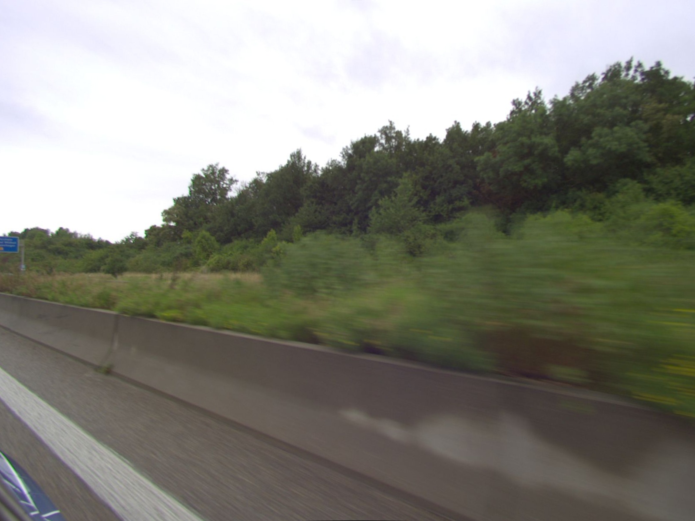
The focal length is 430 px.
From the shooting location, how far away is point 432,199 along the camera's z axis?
2127 inches

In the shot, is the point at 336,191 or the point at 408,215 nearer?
the point at 408,215

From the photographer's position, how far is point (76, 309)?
25.1ft

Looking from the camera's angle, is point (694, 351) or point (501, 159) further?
point (501, 159)

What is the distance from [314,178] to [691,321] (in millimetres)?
59934

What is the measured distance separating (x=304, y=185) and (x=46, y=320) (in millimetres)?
62087

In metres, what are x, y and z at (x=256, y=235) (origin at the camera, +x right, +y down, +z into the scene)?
(-14.55, -4.03, 70.25)

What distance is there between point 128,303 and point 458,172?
4324cm

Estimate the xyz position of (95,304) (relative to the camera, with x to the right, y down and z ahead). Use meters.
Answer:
(-4.34, 0.73, 7.62)

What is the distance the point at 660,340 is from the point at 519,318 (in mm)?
662

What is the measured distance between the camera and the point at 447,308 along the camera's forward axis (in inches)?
128

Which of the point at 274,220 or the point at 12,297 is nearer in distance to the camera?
the point at 12,297

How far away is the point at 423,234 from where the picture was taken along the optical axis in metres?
39.2

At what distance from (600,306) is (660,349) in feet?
1.10

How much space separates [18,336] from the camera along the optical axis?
9609 mm

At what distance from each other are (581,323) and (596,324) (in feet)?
0.24

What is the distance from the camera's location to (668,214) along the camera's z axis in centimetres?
2447

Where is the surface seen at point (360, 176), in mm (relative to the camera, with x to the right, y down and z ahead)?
(1591, -9936, 52366)

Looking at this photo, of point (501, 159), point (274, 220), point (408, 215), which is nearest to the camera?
point (501, 159)

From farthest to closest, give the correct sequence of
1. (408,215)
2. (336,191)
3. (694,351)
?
(336,191)
(408,215)
(694,351)

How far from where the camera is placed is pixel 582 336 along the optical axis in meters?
2.26

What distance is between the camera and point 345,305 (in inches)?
213

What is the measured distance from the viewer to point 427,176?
4889cm
